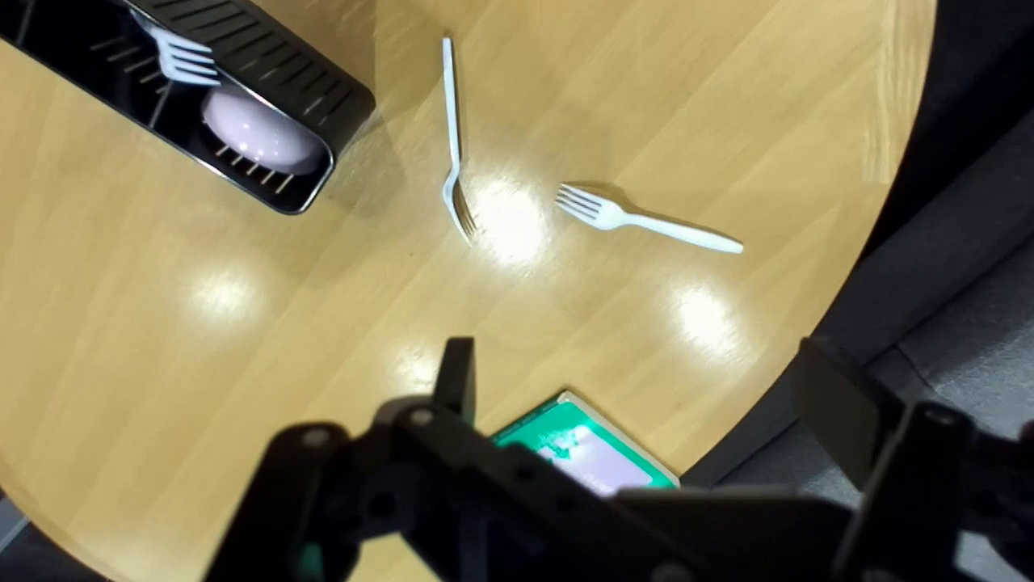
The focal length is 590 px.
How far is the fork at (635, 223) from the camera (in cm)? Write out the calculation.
True size ~ 14.3 cm
Edge pixels: (557, 198), (719, 251)
Apparent size = sqrt((719 - 557)**2 + (251 - 198)**2) = 170 px
Depth = focal length * true size / apparent size = 590 * 14.3 / 170 = 49.6 cm
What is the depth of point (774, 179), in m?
0.458
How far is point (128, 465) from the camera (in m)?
0.709
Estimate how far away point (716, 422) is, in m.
0.608
